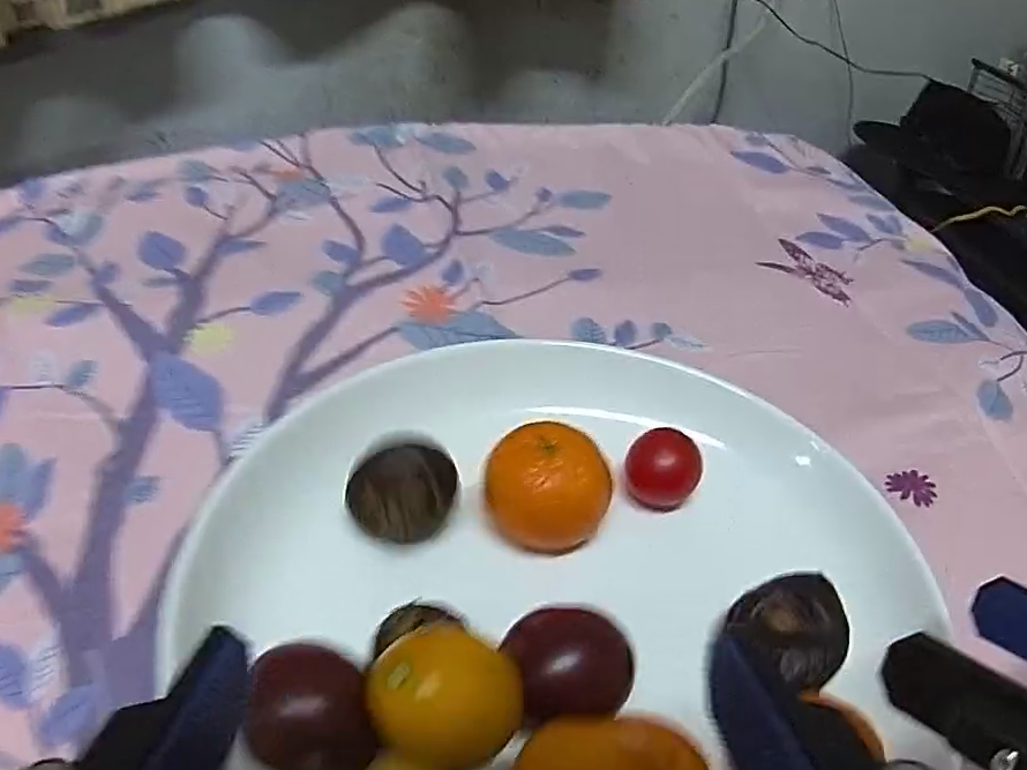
Query: Which edge should a side-to-side scan start from, right or left, if the red cherry tomato at (664, 466) is meant to come ahead of the dark chestnut?
Result: Right
Query: Imagine looking back at the camera from the far side of the scene. Would the red cherry tomato at (664, 466) be on your left or right compared to the dark chestnut?
Result: Left
